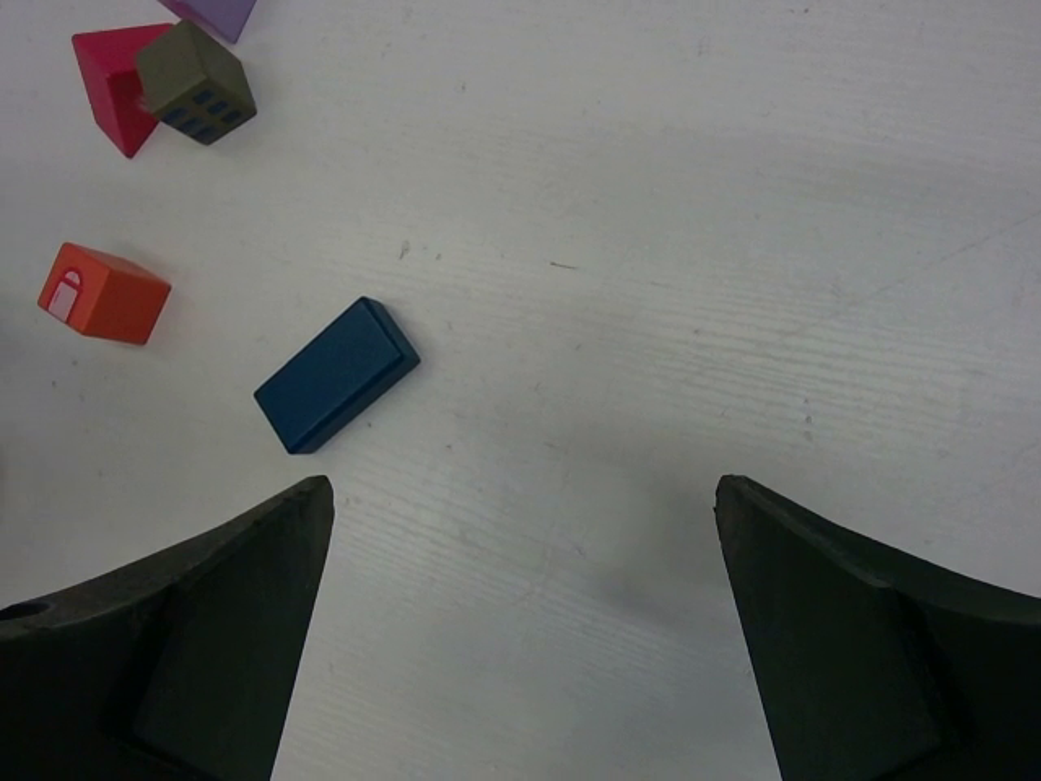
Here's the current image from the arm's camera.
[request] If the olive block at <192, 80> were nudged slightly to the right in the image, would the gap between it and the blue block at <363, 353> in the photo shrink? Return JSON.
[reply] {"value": "yes"}
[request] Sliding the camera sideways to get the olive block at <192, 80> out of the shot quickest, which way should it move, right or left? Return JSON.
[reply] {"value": "right"}
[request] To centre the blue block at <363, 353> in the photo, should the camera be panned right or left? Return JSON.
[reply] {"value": "left"}
